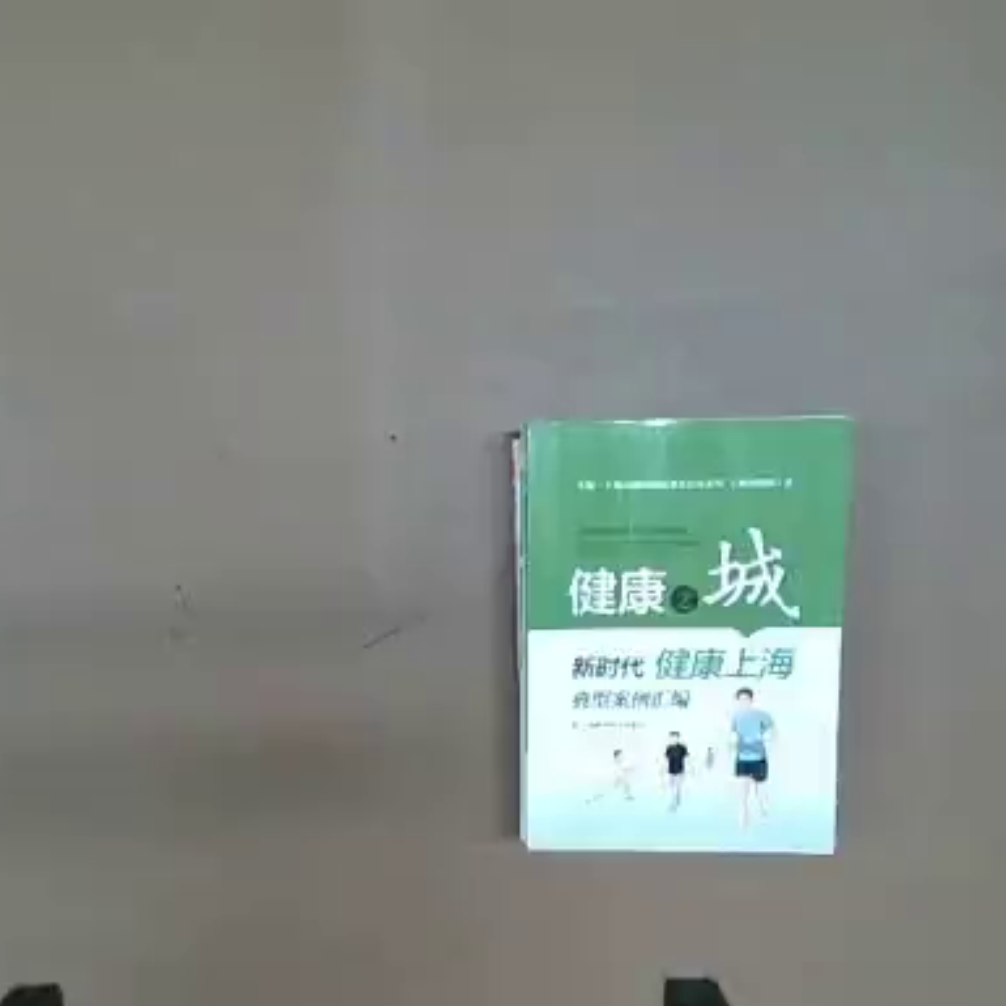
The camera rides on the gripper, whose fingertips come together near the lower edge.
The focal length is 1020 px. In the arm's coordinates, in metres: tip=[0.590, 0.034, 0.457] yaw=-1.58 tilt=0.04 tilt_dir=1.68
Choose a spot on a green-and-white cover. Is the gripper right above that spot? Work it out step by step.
Green-and-white cover: at (683, 547)
Going straight down, the gripper lands at: (451, 632)
Gap right in the image ≈ 0.128 m
Gap up in the image ≈ 0.051 m
Image right, in the arm's axes = (cos(yaw), sin(yaw)) = (cos(-1.58), sin(-1.58)) = (-0.009, -1.000)
Image up, in the arm's axes = (-sin(yaw), cos(yaw)) = (1.000, -0.009)
Move = gap right × image right + gap up × image up = 0.128 × (-0.009, -1.000) + 0.051 × (1.000, -0.009) = (0.050, -0.128) m
Goal = tip + move = (0.590, 0.034) + (0.050, -0.128) = (0.640, -0.094) m
Length of the move = √(0.050² + (-0.128)²) = 0.137 m
Lined up (within 0.02 m)? 0.137 ≥ 0.02, so no
